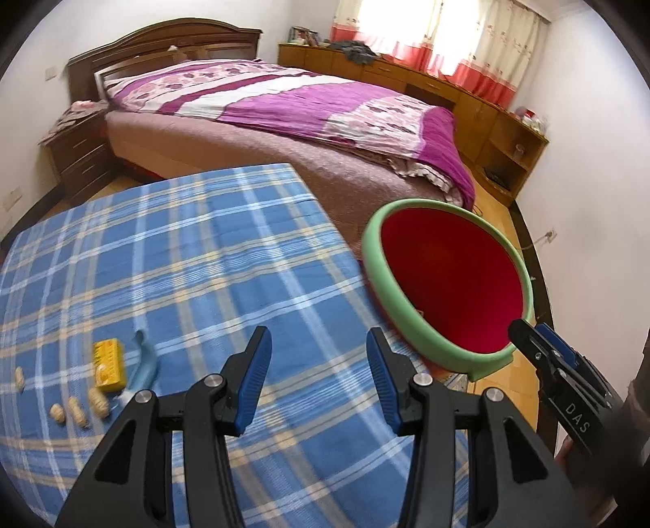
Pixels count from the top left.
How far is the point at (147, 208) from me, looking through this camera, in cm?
27 cm.

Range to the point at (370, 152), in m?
0.65 m.

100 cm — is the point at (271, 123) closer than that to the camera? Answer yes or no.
Yes.

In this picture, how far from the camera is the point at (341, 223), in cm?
72 cm.

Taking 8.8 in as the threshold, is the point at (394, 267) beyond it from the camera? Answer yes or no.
Yes.

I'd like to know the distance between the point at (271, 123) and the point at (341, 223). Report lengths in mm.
410 mm.

